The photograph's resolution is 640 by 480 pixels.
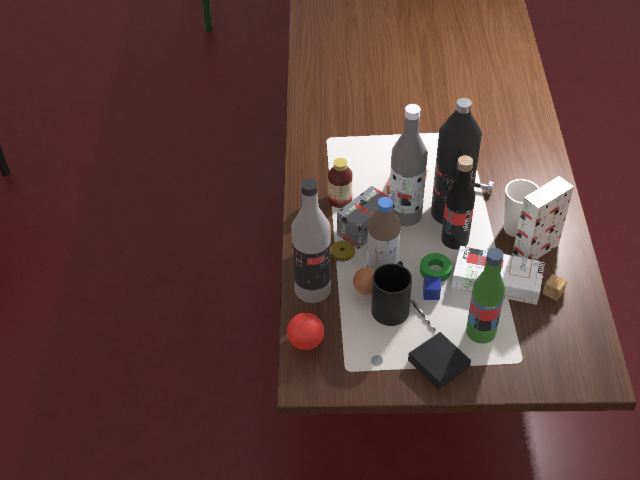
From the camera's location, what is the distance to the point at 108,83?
11.171 feet

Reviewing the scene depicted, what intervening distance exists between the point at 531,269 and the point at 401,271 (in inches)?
11.02

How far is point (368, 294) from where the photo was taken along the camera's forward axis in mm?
1886

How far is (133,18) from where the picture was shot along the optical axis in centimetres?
369.1

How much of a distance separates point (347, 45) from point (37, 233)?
3.787 feet

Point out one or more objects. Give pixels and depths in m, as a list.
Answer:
- gear (342,251): 1.974 m

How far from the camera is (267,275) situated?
9.037ft

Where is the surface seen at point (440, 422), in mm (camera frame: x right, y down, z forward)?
(315, 476, 2401)

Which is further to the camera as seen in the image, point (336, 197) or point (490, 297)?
point (336, 197)

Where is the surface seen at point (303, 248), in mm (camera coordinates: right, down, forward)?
(-32, 16, 1776)

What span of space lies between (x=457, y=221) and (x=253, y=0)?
2.143m

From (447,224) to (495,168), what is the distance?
29.0 cm

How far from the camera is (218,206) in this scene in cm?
295.7

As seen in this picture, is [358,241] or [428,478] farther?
[428,478]

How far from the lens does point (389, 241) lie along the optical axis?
1.853 m

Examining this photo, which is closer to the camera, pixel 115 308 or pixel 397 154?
pixel 397 154

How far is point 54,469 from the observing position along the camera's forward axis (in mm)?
2326

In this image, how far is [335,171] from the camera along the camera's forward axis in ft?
6.619
